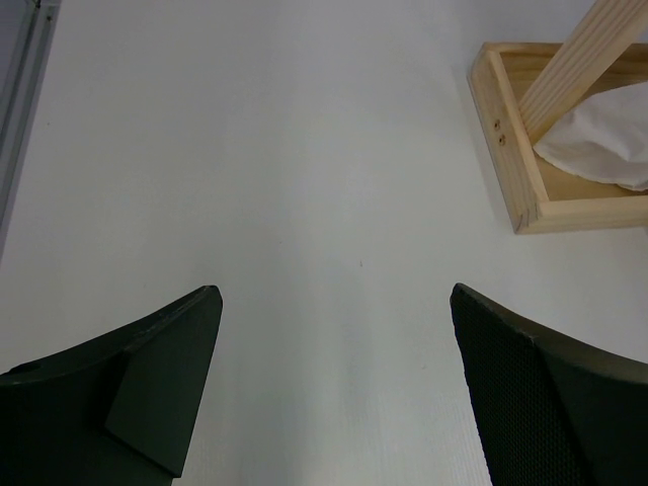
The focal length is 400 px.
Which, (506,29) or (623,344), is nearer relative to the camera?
(623,344)

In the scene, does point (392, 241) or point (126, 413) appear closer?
point (126, 413)

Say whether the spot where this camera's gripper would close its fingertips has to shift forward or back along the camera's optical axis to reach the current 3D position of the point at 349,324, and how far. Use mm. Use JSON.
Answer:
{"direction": "forward", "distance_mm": 235}

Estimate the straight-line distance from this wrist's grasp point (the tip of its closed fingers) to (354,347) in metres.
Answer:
0.242

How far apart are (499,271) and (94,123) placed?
47.9cm

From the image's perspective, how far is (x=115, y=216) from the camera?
1.326ft

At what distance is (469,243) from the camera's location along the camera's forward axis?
43.0 cm

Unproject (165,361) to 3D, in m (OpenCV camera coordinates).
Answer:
(-0.043, 0.031, 0.103)

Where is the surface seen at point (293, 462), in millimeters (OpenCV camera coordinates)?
(-31, 187, 335)

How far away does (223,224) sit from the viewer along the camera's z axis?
0.412 meters

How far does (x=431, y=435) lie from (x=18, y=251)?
42.9 cm

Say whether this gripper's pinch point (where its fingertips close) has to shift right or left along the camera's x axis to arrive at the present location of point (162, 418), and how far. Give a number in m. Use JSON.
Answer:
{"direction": "left", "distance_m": 0.044}

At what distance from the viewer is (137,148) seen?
0.437 m

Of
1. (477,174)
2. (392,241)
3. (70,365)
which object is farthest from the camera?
(477,174)

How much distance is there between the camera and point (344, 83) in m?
0.501

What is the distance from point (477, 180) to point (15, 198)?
0.501 meters

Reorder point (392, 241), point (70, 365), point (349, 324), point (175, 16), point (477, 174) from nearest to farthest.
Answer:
point (70, 365) < point (349, 324) < point (392, 241) < point (477, 174) < point (175, 16)

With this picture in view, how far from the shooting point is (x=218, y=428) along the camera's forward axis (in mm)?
340

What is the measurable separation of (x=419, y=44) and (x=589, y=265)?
35.8cm

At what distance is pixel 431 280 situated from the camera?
1.343 ft

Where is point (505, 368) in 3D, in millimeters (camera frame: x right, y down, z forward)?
(45, 32, 101)

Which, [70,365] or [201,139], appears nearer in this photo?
[70,365]

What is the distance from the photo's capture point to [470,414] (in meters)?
0.363

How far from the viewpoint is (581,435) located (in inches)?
2.73

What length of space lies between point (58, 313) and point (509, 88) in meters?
0.529

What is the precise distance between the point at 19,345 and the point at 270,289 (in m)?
0.228

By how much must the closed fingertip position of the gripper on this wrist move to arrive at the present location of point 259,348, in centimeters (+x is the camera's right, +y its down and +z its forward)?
(-6.6, 7.9, 21.8)
